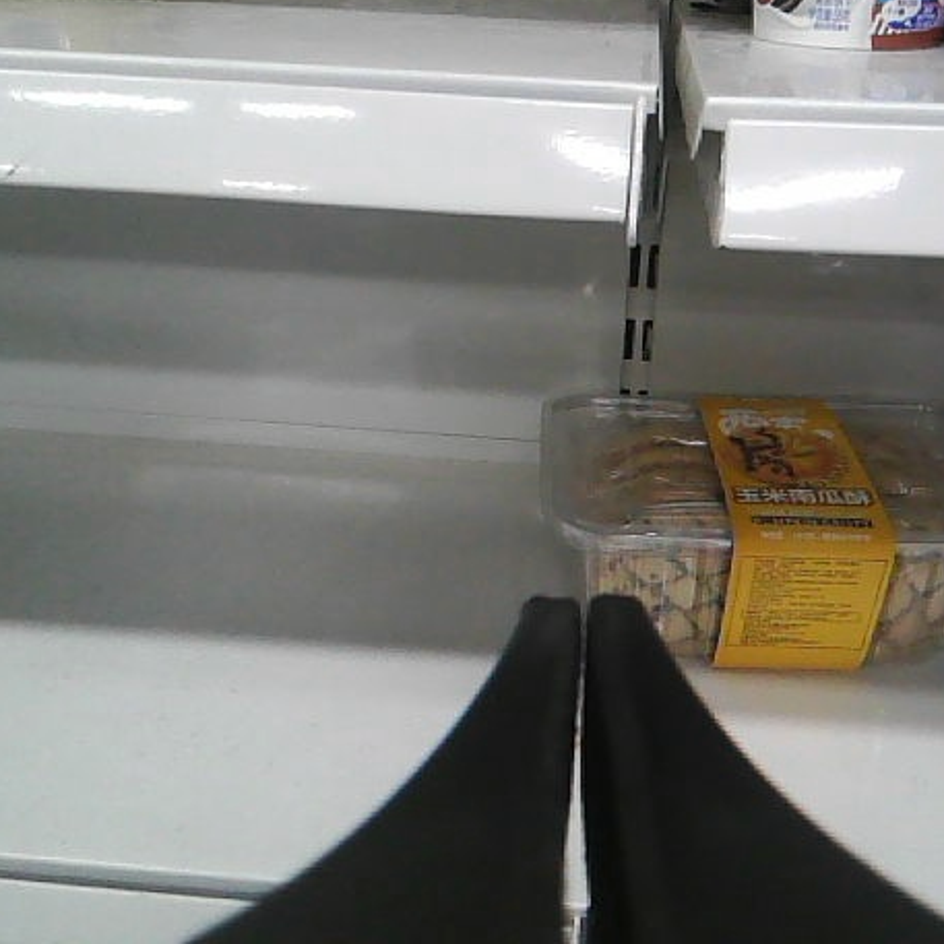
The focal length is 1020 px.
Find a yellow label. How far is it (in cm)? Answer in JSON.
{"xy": [814, 531], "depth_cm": 45.4}
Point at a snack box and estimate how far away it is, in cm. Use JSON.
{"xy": [635, 498], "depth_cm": 48.8}
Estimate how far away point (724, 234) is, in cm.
22.9
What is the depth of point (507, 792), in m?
0.076
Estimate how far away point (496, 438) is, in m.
0.691
